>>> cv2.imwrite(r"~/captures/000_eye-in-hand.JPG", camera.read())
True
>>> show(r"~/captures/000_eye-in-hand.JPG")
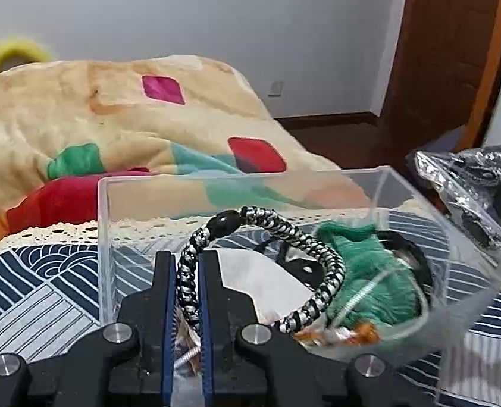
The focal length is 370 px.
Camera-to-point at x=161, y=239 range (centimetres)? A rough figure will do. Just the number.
30
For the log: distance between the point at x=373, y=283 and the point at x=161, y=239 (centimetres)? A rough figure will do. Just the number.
18
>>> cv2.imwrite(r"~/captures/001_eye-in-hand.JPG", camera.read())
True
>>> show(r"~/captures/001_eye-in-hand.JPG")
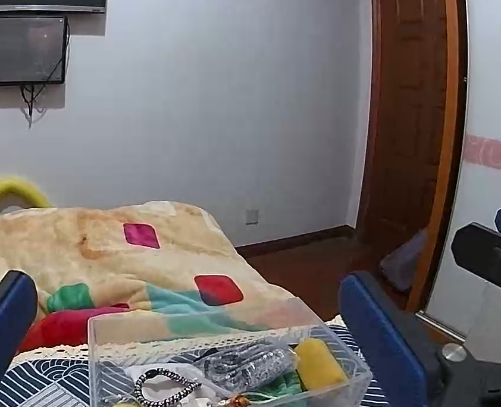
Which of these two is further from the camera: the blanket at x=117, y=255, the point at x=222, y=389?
blanket at x=117, y=255
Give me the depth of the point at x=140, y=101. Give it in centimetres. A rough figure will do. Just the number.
155
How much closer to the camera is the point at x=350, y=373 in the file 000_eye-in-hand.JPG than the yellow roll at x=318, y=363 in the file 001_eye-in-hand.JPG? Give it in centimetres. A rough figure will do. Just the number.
26
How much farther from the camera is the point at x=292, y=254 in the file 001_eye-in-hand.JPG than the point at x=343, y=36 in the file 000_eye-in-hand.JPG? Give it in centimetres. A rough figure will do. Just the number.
36
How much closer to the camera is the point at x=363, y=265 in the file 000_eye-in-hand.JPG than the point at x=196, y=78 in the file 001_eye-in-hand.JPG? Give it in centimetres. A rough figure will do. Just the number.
143
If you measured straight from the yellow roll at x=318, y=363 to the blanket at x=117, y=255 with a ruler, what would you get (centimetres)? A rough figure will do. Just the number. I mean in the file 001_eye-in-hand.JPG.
55
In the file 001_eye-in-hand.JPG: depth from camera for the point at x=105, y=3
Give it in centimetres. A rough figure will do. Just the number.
127
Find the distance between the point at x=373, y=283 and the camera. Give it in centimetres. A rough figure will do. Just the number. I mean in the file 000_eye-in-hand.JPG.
22
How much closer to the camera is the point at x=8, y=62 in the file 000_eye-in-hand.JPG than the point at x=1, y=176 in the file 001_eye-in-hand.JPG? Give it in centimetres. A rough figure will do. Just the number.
19
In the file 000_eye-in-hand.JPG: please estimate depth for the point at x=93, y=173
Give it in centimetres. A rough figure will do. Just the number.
50
